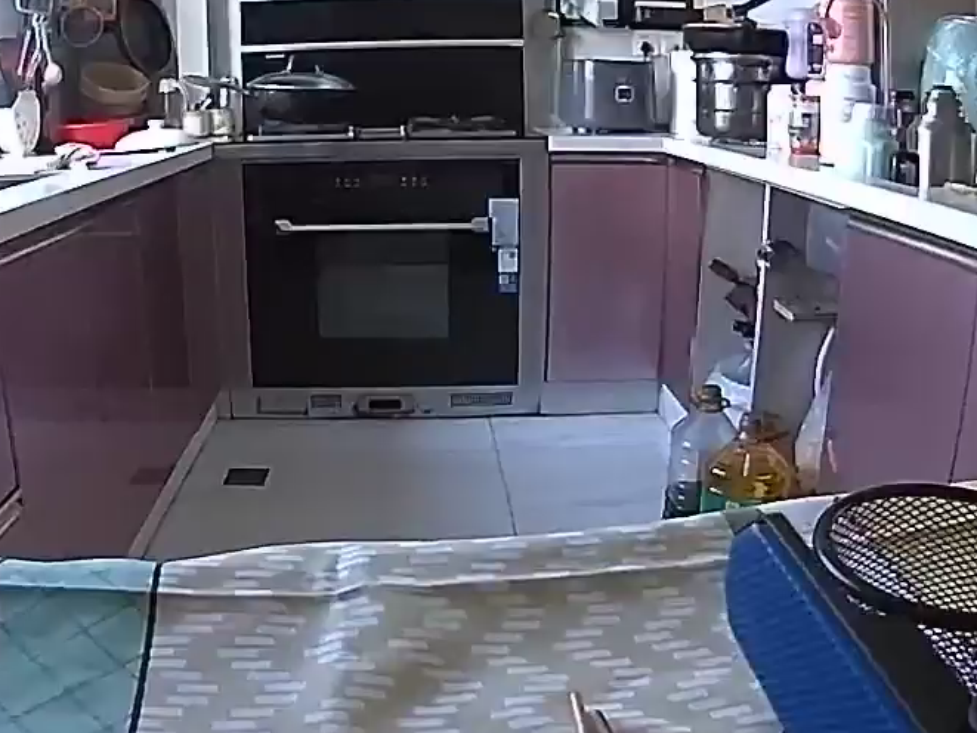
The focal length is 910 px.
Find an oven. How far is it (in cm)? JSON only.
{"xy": [390, 265], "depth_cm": 251.1}
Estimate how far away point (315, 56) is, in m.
2.775
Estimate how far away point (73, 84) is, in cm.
265.9
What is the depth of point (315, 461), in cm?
230.7
